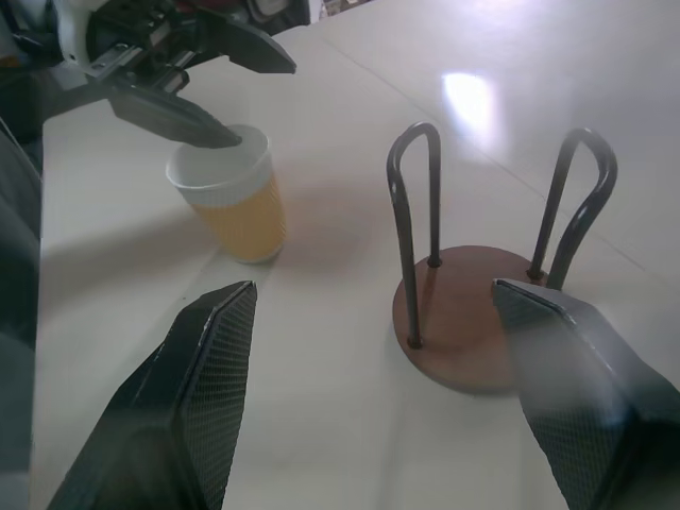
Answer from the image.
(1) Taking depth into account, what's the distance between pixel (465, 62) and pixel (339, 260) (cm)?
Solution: It's about 31.2 cm.
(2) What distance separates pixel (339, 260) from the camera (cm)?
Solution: About 31.6 cm from the camera.
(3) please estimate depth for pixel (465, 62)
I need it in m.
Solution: About 0.475 m from the camera.
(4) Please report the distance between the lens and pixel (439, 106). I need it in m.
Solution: 0.427 m.
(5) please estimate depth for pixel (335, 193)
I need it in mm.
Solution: 363 mm or so.
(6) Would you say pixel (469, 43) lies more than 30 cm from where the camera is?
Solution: Yes
